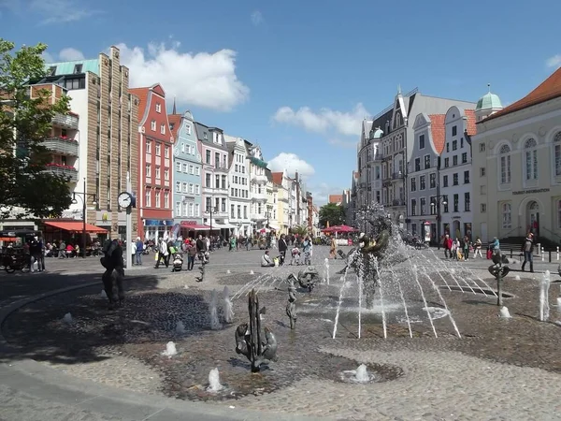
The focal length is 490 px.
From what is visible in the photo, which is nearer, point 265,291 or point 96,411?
point 96,411

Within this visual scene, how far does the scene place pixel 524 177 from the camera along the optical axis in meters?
45.8

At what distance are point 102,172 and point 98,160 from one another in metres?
1.30

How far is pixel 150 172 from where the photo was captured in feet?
189

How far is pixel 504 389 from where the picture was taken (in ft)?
20.8

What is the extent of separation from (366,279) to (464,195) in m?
46.9

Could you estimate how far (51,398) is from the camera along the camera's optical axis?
5840mm

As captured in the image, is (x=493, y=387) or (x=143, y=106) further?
(x=143, y=106)

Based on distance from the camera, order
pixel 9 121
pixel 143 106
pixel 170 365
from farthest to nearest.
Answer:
pixel 143 106 > pixel 9 121 > pixel 170 365

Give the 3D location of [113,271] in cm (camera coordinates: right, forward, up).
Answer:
(-483, 1413, -177)

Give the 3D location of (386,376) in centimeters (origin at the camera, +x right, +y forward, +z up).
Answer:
(153, 705, -240)

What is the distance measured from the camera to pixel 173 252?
26.4m

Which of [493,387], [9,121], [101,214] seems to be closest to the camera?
[493,387]

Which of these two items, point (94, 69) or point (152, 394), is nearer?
point (152, 394)

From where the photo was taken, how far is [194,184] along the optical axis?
6719 centimetres

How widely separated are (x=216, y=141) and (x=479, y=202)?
38708 mm

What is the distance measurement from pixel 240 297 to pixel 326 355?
7.91m

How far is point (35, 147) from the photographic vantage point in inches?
656

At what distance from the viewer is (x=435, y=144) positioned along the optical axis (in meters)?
63.1

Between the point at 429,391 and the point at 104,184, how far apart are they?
160ft

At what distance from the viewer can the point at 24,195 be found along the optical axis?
16.0m

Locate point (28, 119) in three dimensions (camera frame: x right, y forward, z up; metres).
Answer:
(-8.53, 16.52, 3.09)

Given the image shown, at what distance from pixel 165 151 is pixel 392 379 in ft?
189
